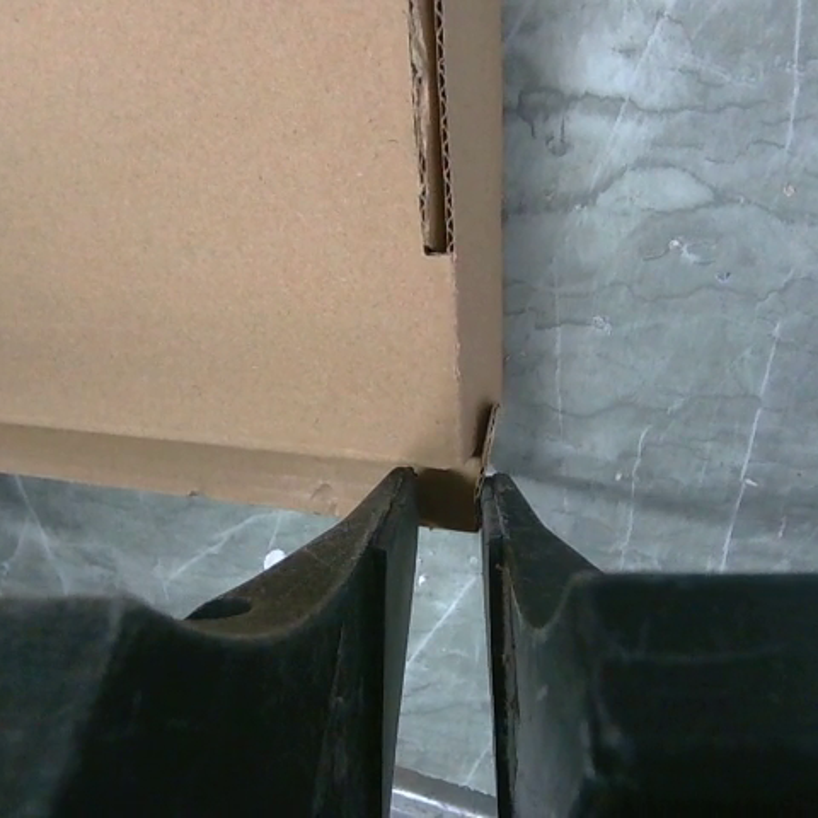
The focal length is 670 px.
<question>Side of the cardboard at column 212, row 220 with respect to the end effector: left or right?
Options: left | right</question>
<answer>left</answer>
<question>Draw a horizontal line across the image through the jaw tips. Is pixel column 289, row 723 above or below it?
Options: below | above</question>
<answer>below</answer>
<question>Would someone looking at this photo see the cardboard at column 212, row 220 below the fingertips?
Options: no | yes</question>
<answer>no</answer>
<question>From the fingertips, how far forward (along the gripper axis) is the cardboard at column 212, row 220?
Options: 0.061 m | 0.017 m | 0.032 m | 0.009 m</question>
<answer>0.032 m</answer>
